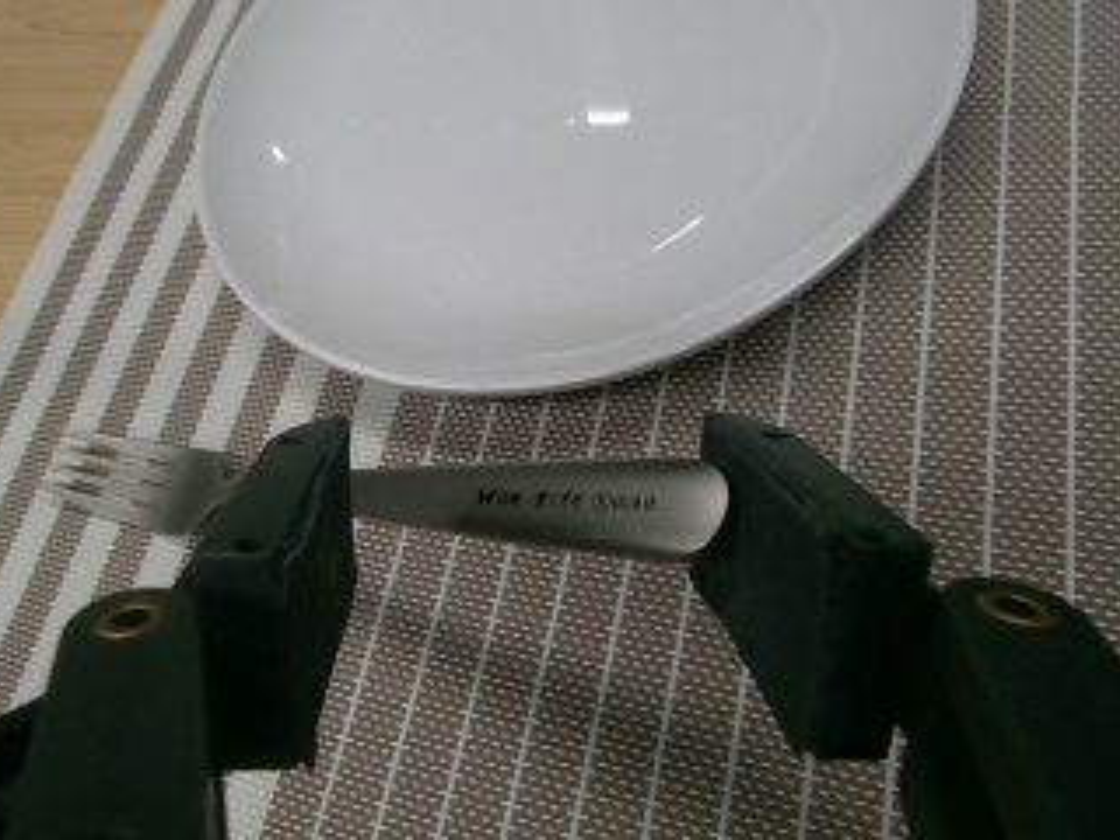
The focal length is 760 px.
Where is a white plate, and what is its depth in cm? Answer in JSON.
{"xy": [530, 187], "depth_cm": 20.2}
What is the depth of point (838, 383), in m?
0.161
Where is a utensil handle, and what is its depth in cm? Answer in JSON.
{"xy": [484, 505], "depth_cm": 11.1}
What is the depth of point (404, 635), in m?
0.166
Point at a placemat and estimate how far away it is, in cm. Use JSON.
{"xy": [544, 708], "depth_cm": 15.2}
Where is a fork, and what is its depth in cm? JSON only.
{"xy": [173, 481], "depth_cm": 19.9}
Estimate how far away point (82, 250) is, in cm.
24.9
